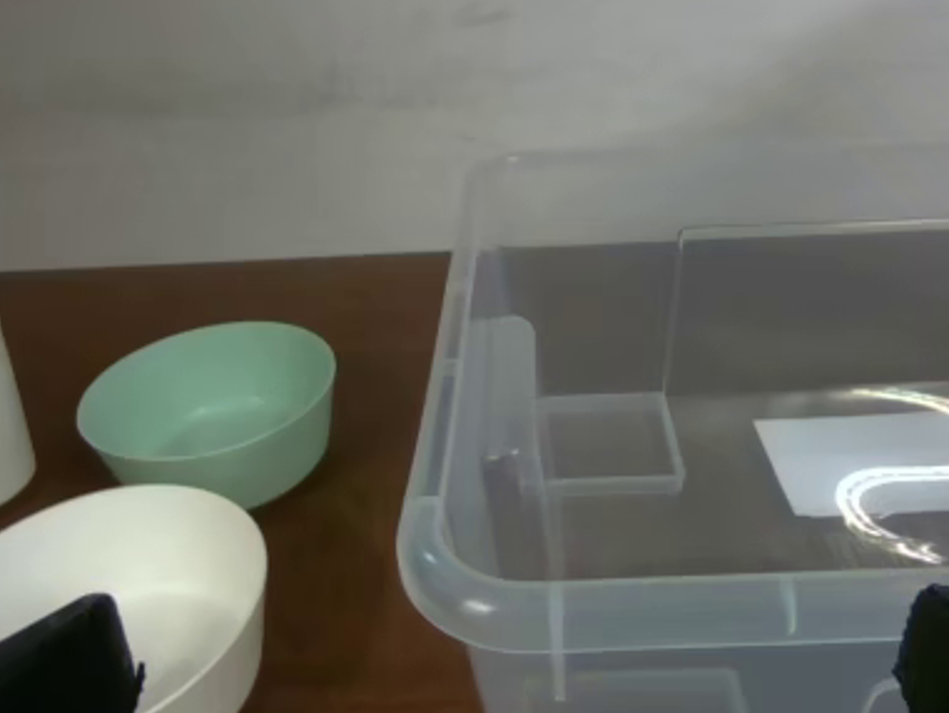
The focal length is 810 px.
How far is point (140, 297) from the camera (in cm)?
58.7
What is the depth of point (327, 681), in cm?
29.3
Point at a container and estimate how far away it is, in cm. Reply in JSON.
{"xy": [848, 372], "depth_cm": 42.1}
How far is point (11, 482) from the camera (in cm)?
38.8
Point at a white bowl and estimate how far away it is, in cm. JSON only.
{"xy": [143, 544], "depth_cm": 31.5}
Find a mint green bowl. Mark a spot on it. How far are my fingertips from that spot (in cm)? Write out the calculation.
Where the fingertips would meet: at (518, 635), depth ≈ 9.5 cm
Mint green bowl: at (205, 412), depth ≈ 43.2 cm
Ahead = object depth − fingertip depth = 43.2 − 9.5 = 33.7 cm
Right of the fingertips ≈ -17.1 cm
Down from the fingertips ≈ 0.0 cm
Total distance = √(ahead² + right² + down²) = √(33.7² + (-17.1)² + 0.0²) = 37.8 cm
